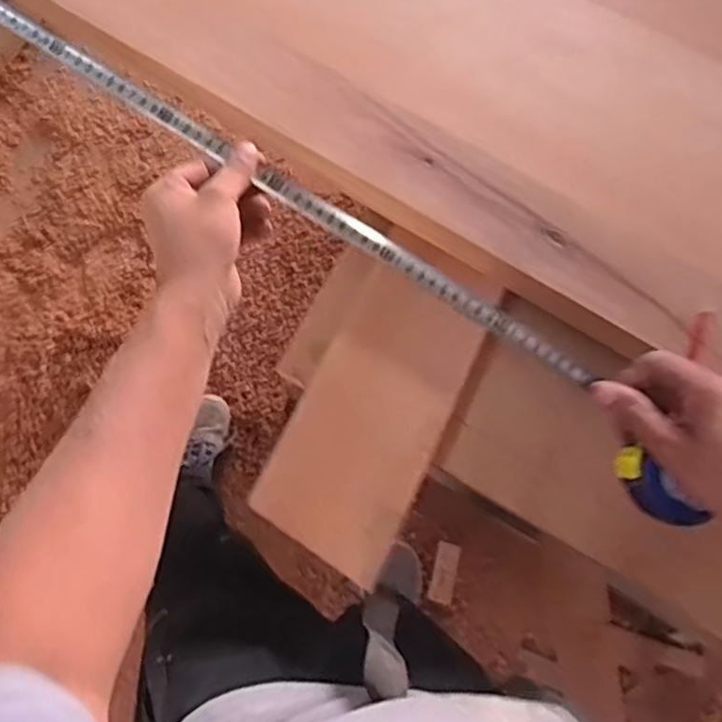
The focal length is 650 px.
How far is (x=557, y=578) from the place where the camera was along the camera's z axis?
1458 millimetres

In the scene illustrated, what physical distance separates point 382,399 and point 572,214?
0.862 ft

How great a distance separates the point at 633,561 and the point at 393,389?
11.04 inches

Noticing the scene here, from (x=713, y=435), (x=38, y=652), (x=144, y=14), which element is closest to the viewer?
(x=38, y=652)

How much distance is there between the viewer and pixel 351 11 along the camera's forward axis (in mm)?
688

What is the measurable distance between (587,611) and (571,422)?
813mm

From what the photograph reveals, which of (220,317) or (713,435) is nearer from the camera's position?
(220,317)

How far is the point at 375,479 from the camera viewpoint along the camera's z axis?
677mm

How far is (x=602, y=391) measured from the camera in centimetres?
52.4

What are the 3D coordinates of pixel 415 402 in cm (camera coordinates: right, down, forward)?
(4.7, 3.3, 68.7)

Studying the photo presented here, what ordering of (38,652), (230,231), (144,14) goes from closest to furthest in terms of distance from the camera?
(38,652) < (230,231) < (144,14)

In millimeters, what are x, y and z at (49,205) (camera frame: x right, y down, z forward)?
(-744, -368, 1422)

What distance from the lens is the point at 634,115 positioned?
72.1 cm

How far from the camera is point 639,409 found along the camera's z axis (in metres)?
0.511

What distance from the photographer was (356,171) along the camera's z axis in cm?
66.3

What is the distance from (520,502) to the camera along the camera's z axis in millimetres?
745

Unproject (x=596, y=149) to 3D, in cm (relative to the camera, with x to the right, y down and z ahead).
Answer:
(23.8, -22.5, 70.0)

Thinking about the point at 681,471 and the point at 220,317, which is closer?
the point at 220,317

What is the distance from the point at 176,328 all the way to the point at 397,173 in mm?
350

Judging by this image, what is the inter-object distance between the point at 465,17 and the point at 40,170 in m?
1.165

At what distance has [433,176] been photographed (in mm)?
665

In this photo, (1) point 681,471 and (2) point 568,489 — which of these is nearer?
(1) point 681,471

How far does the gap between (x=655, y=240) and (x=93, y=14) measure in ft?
2.102
